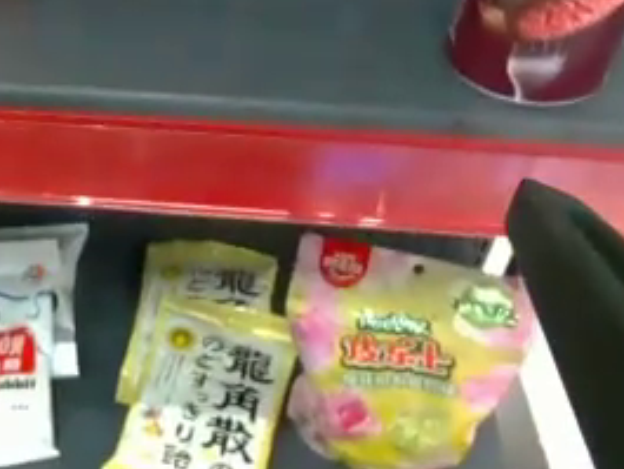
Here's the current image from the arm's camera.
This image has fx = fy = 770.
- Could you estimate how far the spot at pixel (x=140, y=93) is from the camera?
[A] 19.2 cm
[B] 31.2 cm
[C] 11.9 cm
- B
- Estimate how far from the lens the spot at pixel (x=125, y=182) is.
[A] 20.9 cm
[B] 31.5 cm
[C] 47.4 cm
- B
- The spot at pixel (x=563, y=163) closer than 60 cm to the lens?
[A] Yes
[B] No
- A
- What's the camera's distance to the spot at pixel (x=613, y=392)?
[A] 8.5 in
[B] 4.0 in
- B
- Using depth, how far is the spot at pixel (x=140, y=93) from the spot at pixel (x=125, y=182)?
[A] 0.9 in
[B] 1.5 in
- B
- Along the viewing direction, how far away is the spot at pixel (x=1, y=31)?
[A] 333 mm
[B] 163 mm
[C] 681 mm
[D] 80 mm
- A
